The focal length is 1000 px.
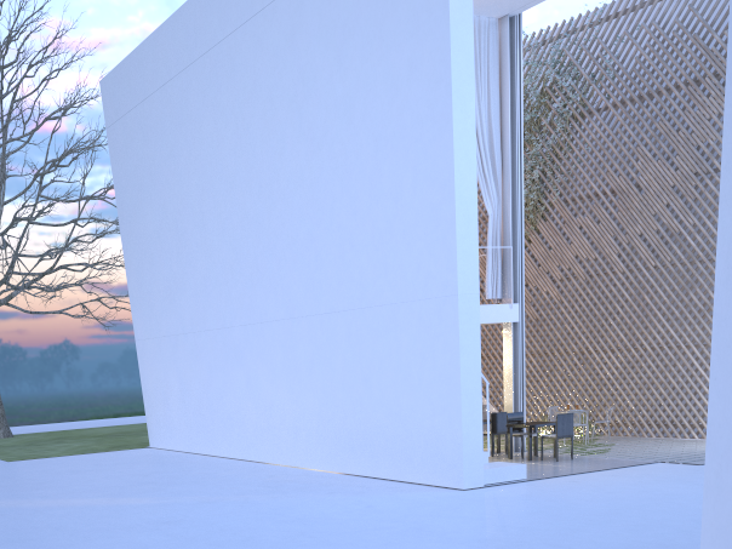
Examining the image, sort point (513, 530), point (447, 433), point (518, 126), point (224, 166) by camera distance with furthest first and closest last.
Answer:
point (224, 166) > point (518, 126) > point (447, 433) > point (513, 530)

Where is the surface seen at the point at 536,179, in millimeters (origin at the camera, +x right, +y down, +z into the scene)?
(1904, -954, 12698)

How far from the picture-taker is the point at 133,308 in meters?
14.4

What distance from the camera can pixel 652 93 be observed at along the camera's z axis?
11.5 metres

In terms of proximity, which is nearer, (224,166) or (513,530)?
(513,530)

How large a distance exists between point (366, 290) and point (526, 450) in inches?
107

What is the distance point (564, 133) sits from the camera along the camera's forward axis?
12.5 metres

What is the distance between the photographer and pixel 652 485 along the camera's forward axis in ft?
24.4

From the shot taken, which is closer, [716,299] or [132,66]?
[716,299]

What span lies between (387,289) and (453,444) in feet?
4.76

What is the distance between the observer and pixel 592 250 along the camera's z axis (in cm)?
1204

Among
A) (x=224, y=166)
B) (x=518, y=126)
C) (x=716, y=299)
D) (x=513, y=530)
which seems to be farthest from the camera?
(x=224, y=166)

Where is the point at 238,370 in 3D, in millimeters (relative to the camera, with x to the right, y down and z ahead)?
(-1385, 950, 11464)

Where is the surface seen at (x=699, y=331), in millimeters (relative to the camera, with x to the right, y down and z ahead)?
(3369, 517, 10812)

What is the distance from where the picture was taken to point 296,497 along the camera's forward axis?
26.3ft

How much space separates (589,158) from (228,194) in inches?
152

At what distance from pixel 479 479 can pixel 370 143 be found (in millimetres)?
2717

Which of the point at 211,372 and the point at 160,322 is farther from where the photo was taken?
the point at 160,322

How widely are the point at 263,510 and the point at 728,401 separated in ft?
15.7

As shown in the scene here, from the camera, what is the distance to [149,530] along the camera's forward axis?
6.76 meters

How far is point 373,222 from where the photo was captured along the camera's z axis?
8.90 meters

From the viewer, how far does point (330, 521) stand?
664 cm

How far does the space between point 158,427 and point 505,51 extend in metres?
6.41
